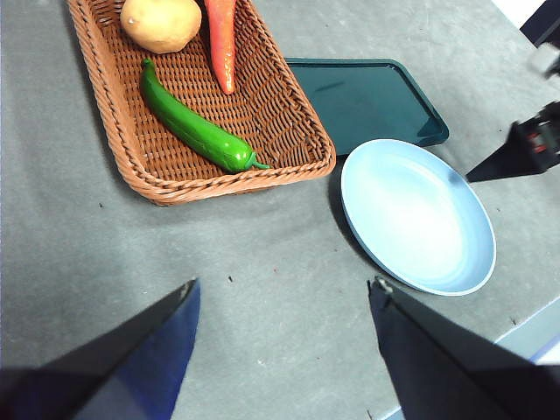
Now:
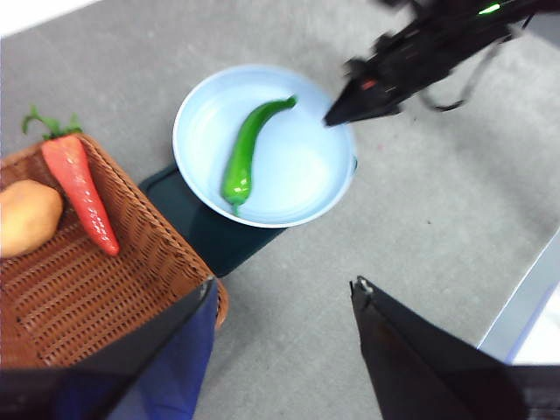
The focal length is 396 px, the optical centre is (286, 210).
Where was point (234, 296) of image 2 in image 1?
[319, 181]
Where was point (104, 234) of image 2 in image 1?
[228, 71]
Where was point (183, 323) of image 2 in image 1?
on the gripper
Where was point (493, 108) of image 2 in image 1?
out of view
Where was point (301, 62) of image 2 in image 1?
[414, 43]
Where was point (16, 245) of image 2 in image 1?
[156, 31]
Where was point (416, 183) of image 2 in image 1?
hidden
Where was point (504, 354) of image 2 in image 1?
[542, 339]
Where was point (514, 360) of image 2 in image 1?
[549, 348]
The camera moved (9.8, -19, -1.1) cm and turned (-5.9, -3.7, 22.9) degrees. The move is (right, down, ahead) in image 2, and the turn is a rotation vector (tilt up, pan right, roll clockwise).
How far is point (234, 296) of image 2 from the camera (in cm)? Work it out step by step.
Match in image 1: (319, 181)
Lens distortion: small
With the camera's turn undone = (319, 181) rotated by (5.9, 3.7, -22.9) degrees = (323, 124)
Shift in y = 124 - 296 = -172 px
Pixels from centre = 124 - 210 = -86 px
Depth = (focal length × move down - pixels from centre × move ahead) / shift = (396 × (-19) - (-86) × (-1.1)) / (-172) = (-7524 - 94.6) / (-172) = -7618.6 / (-172) = 44.3 cm
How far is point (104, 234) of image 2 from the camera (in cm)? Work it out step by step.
Match in image 1: (228, 71)
Lens distortion: small
With the camera's turn undone = (228, 71) rotated by (5.9, 3.7, -22.9) degrees = (193, 56)
Shift in y = 56 - 234 = -178 px
Pixels from centre = 56 - 210 = -154 px
Depth = (focal length × move down - pixels from centre × move ahead) / shift = (396 × (-19) - (-154) × (-1.1)) / (-178) = (-7524 - 169.4) / (-178) = -7693.4 / (-178) = 43.2 cm
